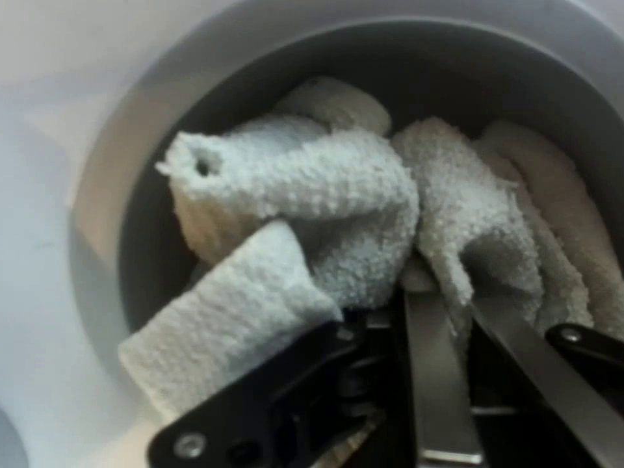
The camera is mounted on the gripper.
(1) Looking at this photo, what's the depth of the spot at 390,438 (cm)? Leave out the unit.
Solution: 8.7
(2) Point to a pale grey-white towel.
Solution: 337,175
